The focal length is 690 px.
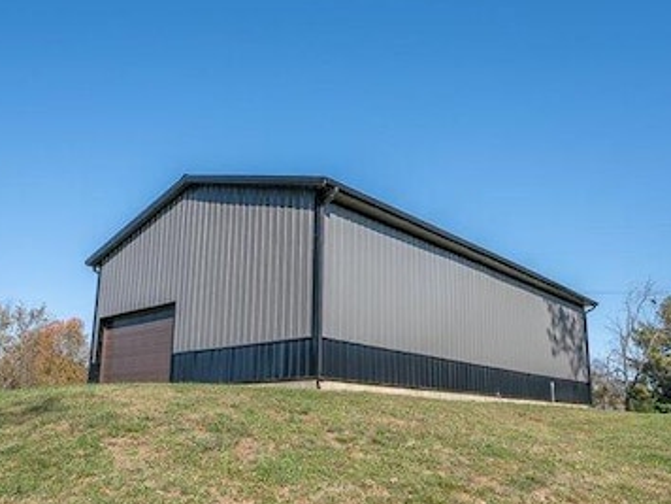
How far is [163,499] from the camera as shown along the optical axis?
7749mm

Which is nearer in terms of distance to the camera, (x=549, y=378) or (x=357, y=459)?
(x=357, y=459)

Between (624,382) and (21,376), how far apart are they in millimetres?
48682

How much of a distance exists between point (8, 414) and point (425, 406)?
26.3 feet

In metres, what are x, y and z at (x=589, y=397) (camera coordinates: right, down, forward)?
(11.86, 6.83, 32.10)

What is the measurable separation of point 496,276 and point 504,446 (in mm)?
15301

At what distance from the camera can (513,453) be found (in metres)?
10.6

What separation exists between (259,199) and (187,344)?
4779mm

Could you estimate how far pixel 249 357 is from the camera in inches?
709

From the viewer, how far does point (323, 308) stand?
1697 cm

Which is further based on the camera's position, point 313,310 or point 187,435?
point 313,310

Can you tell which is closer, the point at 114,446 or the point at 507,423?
the point at 114,446

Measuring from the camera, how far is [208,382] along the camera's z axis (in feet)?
62.3

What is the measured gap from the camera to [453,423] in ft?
41.1

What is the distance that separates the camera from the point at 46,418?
37.2 feet

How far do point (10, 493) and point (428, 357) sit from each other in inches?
559

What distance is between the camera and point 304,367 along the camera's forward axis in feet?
54.8

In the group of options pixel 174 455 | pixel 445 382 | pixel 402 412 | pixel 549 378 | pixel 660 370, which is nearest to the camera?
pixel 174 455

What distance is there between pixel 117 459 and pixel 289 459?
89.5 inches

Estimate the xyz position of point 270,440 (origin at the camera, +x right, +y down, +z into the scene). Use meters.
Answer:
(-0.97, 2.80, 10.11)

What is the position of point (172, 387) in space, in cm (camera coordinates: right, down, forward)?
(-338, 282, 1416)

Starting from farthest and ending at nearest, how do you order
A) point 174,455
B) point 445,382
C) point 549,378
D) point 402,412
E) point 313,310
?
point 549,378, point 445,382, point 313,310, point 402,412, point 174,455

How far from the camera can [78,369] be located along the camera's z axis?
5417 centimetres
